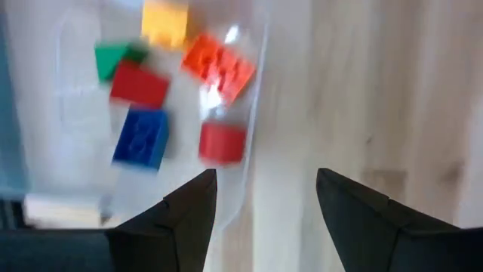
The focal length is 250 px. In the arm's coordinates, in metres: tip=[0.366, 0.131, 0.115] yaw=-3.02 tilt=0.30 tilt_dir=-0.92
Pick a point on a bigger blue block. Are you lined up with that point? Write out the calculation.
Bigger blue block: at (143, 138)
Spot straight below the gripper: (274, 149)
Error right in the picture ≈ -0.103 m
Error up in the picture ≈ 0.011 m
Picture right, in the arm's axes = (cos(yaw), sin(yaw)) = (cos(-3.02), sin(-3.02)) = (-0.993, -0.121)
Picture up, in the arm's axes = (-sin(yaw), cos(yaw)) = (0.121, -0.993)
Move = error right × picture right + error up × picture up = -0.103 × (-0.993, -0.121) + 0.011 × (0.121, -0.993) = (0.104, 0.002) m
Target = tip + move = (0.366, 0.131) + (0.104, 0.002) = (0.470, 0.133) m
Length of the move = √(0.104² + 0.002²) = 0.104 m
Lined up (within 0.02 m)? 0.104 ≥ 0.02, so no
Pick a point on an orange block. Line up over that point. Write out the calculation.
Orange block: at (213, 63)
Spot straight below the gripper: (274, 149)
Error right in the picture ≈ -0.044 m
Error up in the picture ≈ 0.068 m
Picture right, in the arm's axes = (cos(yaw), sin(yaw)) = (cos(-3.02), sin(-3.02)) = (-0.993, -0.121)
Picture up, in the arm's axes = (-sin(yaw), cos(yaw)) = (0.121, -0.993)
Move = error right × picture right + error up × picture up = -0.044 × (-0.993, -0.121) + 0.068 × (0.121, -0.993) = (0.052, -0.062) m
Target = tip + move = (0.366, 0.131) + (0.052, -0.062) = (0.418, 0.069) m
Length of the move = √(0.052² + (-0.062)²) = 0.081 m
Lined up already (within 0.02 m)? 0.081 ≥ 0.02, so no
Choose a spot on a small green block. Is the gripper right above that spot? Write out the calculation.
Small green block: at (111, 52)
Spot straight below the gripper: (274, 149)
Error right in the picture ≈ -0.120 m
Error up in the picture ≈ 0.076 m
Picture right, in the arm's axes = (cos(yaw), sin(yaw)) = (cos(-3.02), sin(-3.02)) = (-0.993, -0.121)
Picture up, in the arm's axes = (-sin(yaw), cos(yaw)) = (0.121, -0.993)
Move = error right × picture right + error up × picture up = -0.120 × (-0.993, -0.121) + 0.076 × (0.121, -0.993) = (0.128, -0.061) m
Target = tip + move = (0.366, 0.131) + (0.128, -0.061) = (0.494, 0.070) m
Length of the move = √(0.128² + (-0.061)²) = 0.142 m
Lined up (within 0.02 m)? 0.142 ≥ 0.02, so no
